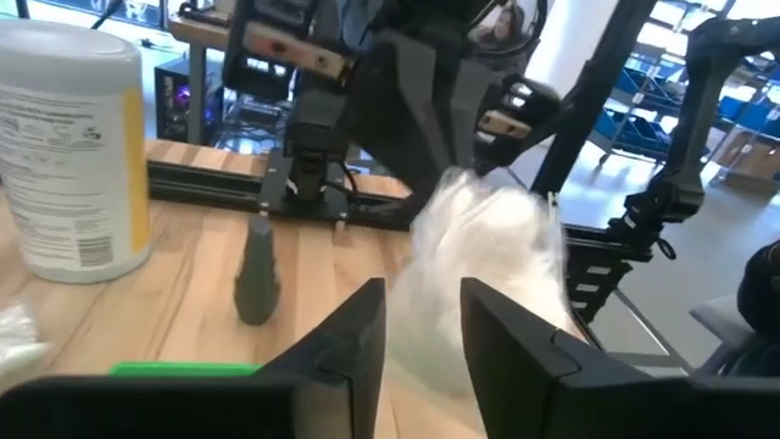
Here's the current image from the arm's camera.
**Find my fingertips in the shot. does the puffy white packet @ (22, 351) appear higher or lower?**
lower

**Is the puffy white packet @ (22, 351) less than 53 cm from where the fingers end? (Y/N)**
Y

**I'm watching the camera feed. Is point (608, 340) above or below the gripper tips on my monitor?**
below

